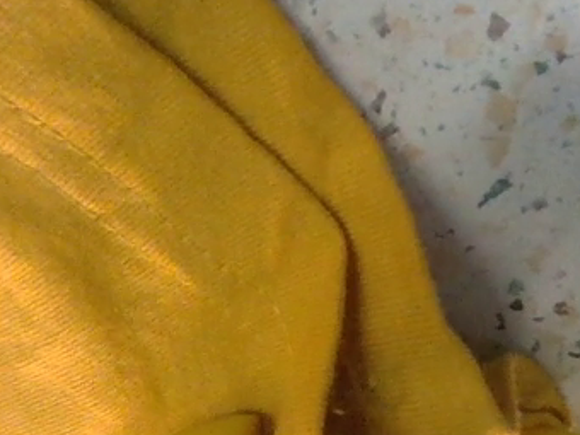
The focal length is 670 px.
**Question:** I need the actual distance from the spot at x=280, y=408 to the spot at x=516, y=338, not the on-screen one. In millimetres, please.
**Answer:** 30

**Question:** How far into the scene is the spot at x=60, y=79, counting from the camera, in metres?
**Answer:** 0.072

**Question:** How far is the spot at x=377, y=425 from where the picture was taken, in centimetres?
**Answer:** 8.0

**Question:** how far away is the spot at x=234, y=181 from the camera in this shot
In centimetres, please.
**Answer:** 7.5

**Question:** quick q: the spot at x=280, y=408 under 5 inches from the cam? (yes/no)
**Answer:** Yes.

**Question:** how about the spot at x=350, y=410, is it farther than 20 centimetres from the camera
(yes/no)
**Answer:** No.

